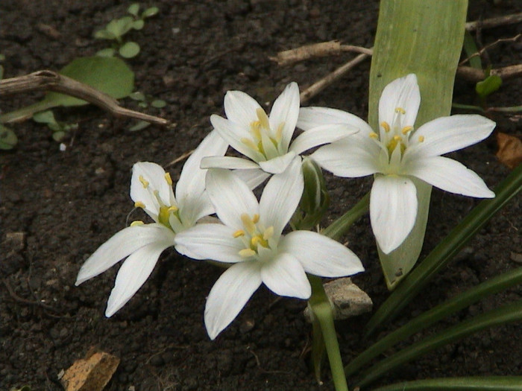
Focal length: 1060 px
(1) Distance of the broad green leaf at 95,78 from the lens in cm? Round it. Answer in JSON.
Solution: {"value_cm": 25}
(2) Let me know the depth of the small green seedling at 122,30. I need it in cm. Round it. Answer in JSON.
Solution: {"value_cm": 26}
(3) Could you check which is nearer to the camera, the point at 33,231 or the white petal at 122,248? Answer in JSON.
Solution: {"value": "white petal at 122,248"}
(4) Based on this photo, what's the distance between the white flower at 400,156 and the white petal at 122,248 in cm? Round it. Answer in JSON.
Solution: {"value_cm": 5}
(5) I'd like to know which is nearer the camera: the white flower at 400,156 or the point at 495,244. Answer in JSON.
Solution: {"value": "white flower at 400,156"}
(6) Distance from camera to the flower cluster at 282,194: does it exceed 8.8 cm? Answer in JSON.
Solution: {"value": true}
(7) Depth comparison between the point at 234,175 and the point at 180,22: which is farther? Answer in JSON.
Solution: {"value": "point at 180,22"}
